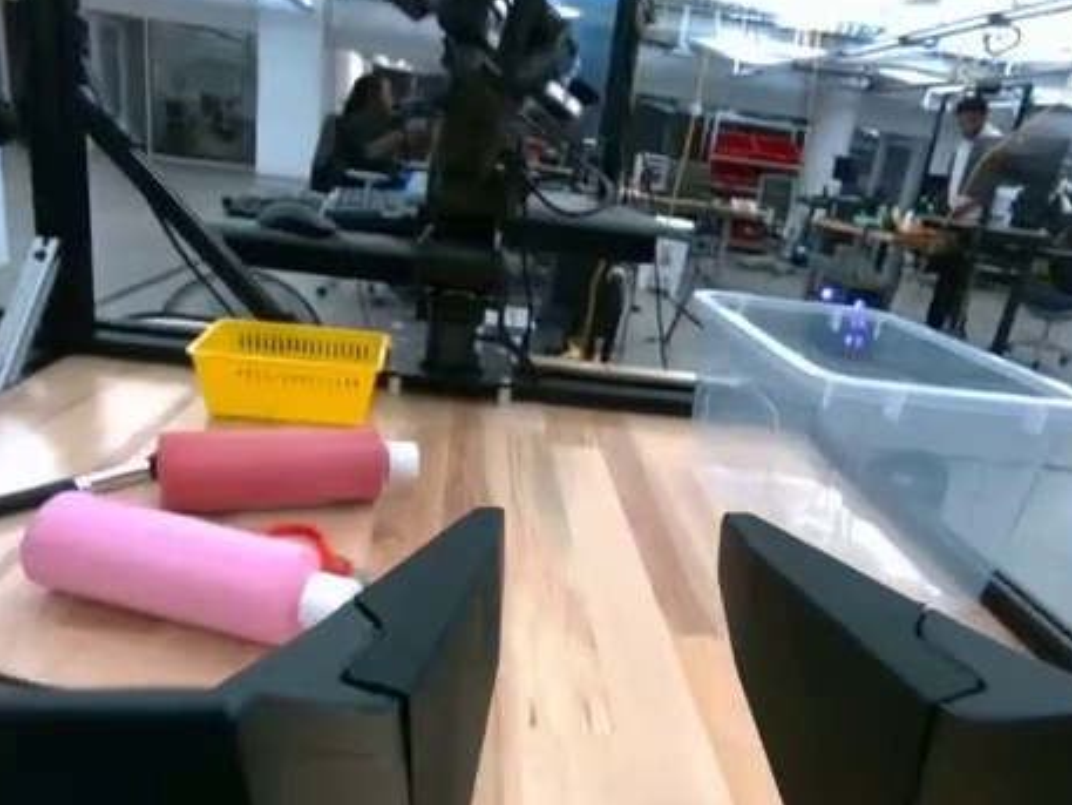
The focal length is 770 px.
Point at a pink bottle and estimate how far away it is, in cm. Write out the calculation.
Location: (216, 578)
Edge pixels: (178, 621), (200, 523)
Span in pixels = √((200 - 178)² + (621 - 523)²) = 100 px
Actual span ≈ 4.7 cm
Depth = focal length × actual span / span in pixels = 770 × 4.7 / 100 = 36.2 cm
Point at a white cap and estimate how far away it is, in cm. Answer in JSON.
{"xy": [404, 454], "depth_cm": 52.7}
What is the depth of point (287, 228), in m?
0.764
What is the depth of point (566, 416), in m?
0.753
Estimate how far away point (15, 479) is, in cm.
48.2
